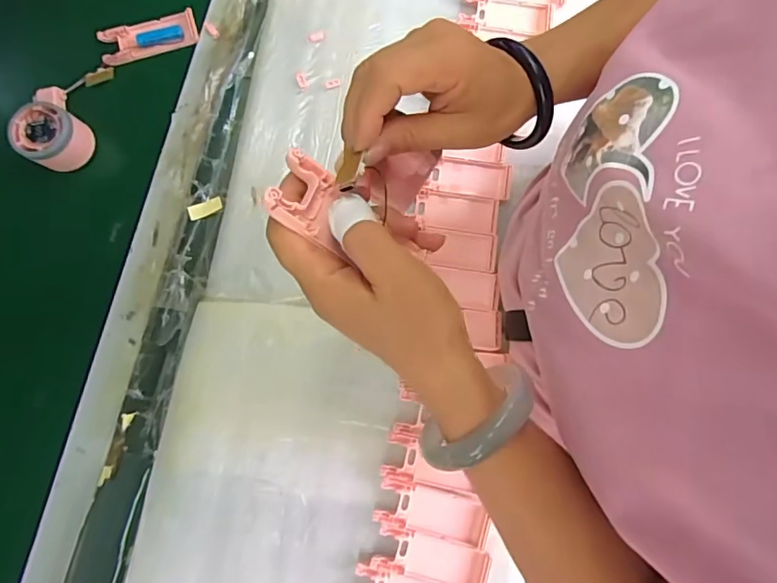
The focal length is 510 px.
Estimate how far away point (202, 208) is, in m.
0.530
